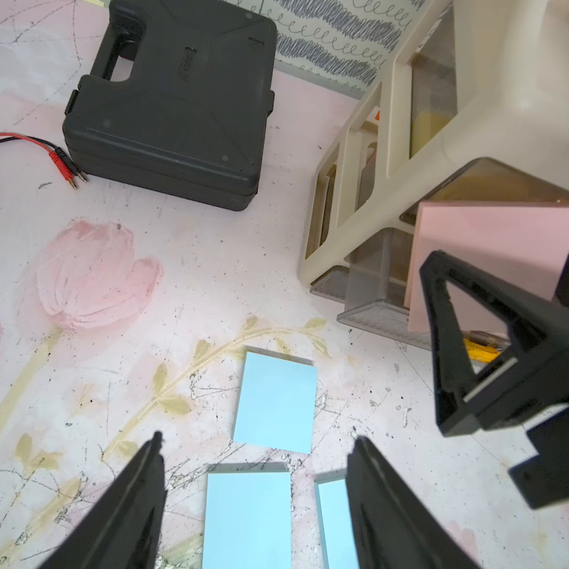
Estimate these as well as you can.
> Which way should the black case at column 166, row 131 slide to get farther from the centre of the photo, left or right?
left
> Which gripper side, right or left, should face the salmon-pink square paper sticky note for a sideways push, as the camera sees it?
right
